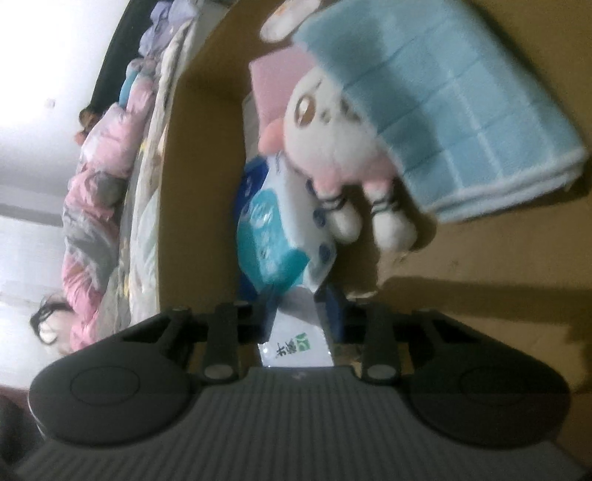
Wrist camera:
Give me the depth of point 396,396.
4.9cm.

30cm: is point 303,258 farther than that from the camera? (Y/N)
N.

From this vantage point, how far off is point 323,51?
12.2cm.

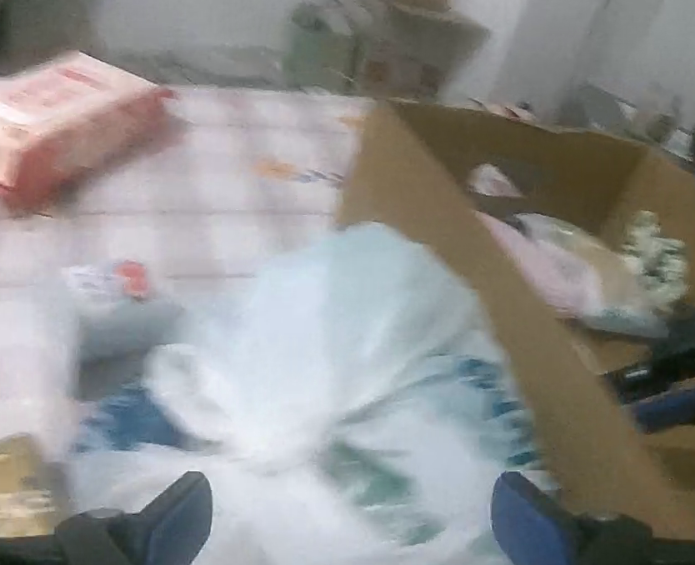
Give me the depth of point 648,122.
105.7cm.

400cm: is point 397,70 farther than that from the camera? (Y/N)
N.

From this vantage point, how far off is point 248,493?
18.4cm.

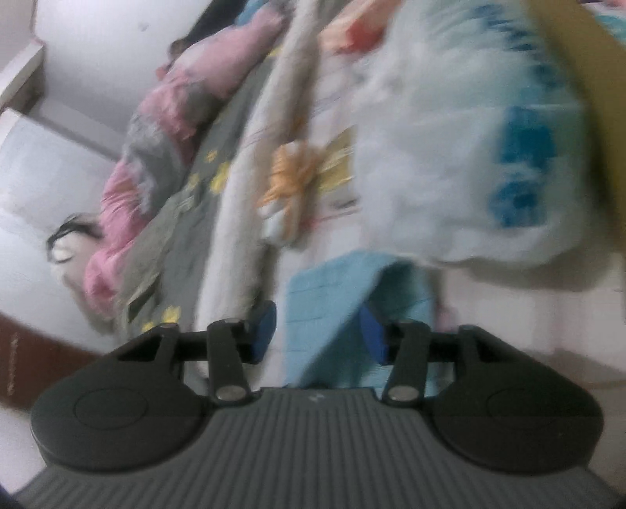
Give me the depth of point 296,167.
33.6cm.

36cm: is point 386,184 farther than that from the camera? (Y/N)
N.

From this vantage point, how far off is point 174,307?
39.4cm.

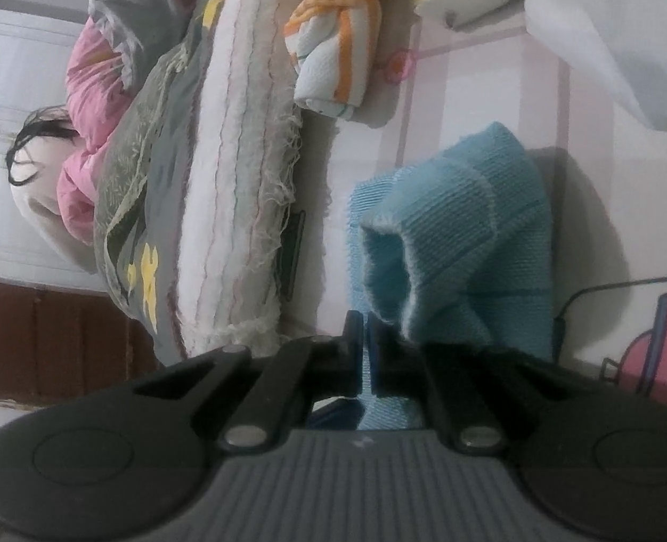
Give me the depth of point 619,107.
9.5cm.

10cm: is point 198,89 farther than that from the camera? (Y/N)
Y.

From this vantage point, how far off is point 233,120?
21.0cm.

